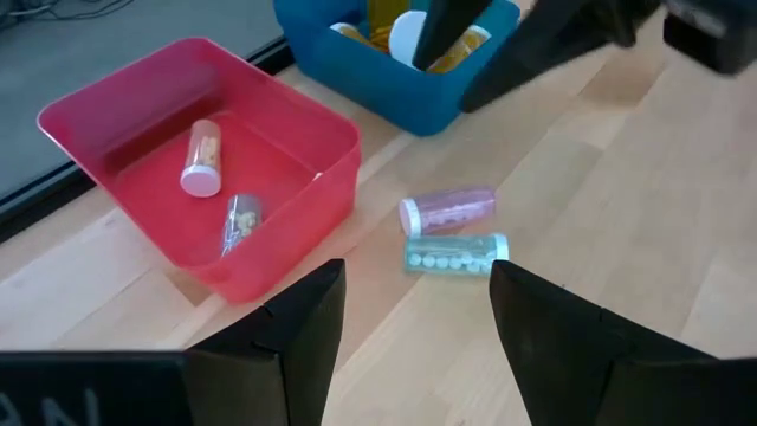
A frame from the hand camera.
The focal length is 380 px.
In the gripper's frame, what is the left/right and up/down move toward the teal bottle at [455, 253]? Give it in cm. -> 3.6cm to the right and 4.9cm down
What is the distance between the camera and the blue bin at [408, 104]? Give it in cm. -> 30.5cm
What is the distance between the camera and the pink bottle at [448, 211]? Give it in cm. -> 25.7cm
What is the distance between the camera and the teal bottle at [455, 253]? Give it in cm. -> 24.3cm
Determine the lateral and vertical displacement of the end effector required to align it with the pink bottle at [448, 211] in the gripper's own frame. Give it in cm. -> 3.4cm to the right and 2.8cm down
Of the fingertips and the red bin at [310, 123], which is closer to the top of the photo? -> the red bin at [310, 123]
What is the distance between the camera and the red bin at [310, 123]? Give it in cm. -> 26.7cm
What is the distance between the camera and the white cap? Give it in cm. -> 27.7cm
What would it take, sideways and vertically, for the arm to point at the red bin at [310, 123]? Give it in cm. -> 6.1cm to the left and 2.6cm up
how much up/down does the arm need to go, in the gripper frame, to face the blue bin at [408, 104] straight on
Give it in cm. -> 3.6cm up
